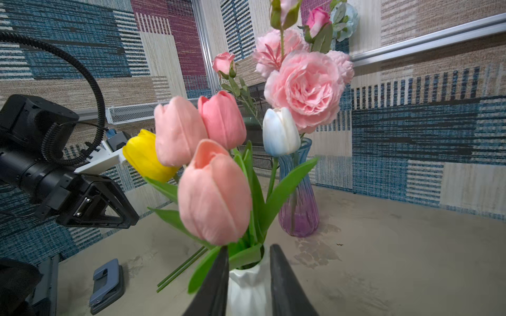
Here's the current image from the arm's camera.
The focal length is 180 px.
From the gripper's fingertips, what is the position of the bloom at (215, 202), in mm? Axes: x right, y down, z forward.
(-14, -34, -25)
